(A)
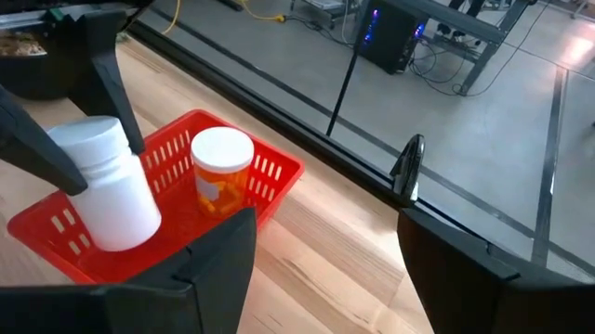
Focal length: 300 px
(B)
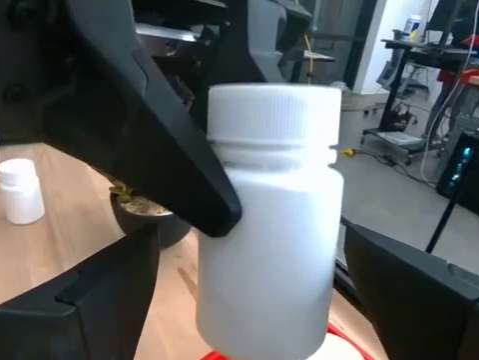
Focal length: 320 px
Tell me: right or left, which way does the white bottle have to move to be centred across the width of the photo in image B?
right
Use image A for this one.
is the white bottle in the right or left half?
left
